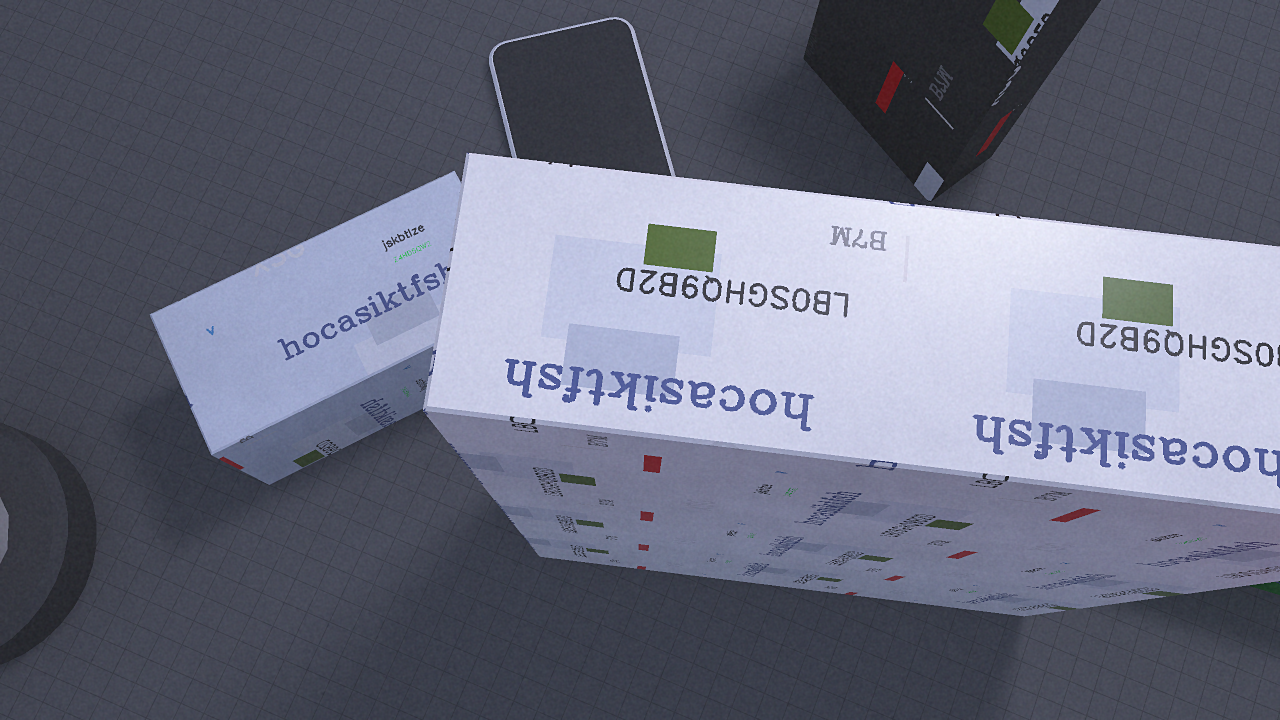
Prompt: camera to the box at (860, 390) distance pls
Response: 22.6 cm

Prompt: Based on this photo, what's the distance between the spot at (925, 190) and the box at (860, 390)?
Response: 34.6 cm

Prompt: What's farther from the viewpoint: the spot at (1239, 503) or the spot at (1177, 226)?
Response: the spot at (1177, 226)

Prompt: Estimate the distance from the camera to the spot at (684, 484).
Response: 27.3 cm

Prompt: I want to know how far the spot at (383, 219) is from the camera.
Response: 47.1 cm

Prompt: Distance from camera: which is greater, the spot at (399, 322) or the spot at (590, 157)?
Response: the spot at (590, 157)

